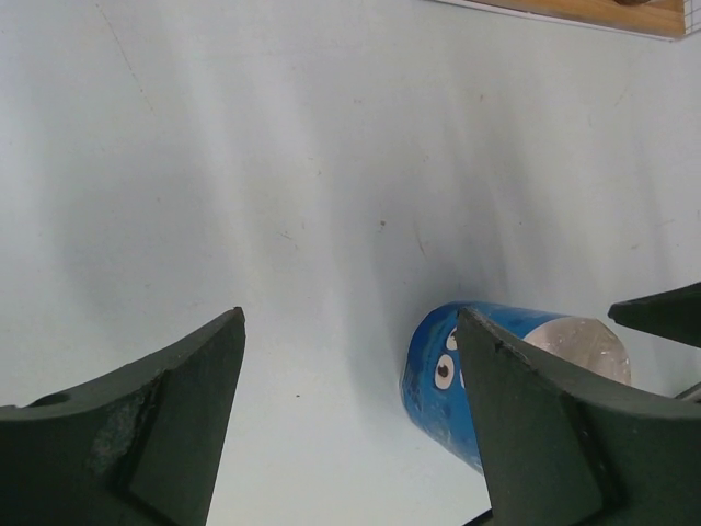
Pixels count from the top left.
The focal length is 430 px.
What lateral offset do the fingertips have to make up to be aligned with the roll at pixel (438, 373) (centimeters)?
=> right 5.7 cm
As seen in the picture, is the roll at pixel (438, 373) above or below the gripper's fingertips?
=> below
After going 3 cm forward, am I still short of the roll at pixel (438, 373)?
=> yes
